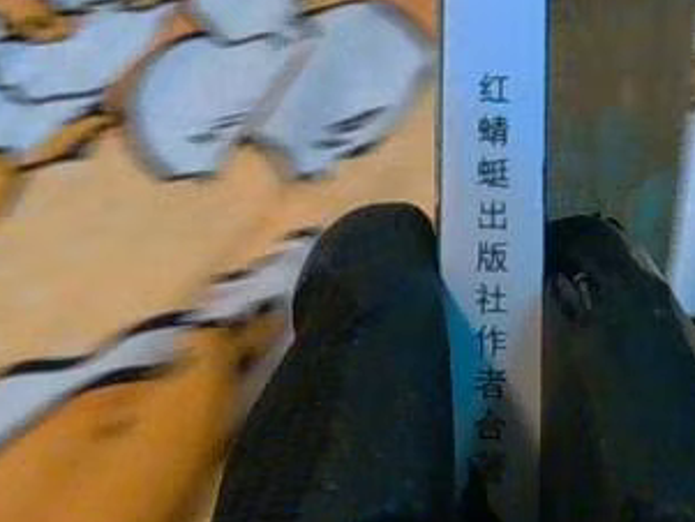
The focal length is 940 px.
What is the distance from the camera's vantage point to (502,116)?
0.080 meters

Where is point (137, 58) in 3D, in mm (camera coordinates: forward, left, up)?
(549, 121, 117)

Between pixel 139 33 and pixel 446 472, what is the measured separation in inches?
21.51

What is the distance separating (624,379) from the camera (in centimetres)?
6.8

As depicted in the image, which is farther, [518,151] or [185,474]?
[185,474]

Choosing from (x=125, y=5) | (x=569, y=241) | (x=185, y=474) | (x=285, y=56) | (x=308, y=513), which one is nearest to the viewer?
(x=308, y=513)

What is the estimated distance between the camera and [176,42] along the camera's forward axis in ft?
1.816

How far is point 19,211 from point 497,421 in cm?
41.1

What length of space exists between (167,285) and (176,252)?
0.066ft

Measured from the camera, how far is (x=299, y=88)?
1.562 feet

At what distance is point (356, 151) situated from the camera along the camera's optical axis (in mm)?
420

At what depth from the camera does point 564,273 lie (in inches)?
3.17

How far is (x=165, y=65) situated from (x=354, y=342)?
484 mm

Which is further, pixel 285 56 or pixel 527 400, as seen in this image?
pixel 285 56

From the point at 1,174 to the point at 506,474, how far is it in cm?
44.9

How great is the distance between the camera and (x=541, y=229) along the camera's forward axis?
8.0 cm

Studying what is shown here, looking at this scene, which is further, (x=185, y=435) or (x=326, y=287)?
(x=185, y=435)

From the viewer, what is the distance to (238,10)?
1.862 ft

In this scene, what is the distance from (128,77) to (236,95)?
8.4cm

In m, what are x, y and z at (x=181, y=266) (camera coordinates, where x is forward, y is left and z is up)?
(0.391, 0.067, -0.002)

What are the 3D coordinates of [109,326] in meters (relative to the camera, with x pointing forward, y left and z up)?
(0.372, 0.090, -0.025)

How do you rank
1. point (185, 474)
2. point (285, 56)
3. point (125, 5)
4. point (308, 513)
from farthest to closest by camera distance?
point (125, 5), point (285, 56), point (185, 474), point (308, 513)

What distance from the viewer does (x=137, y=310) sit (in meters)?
0.375
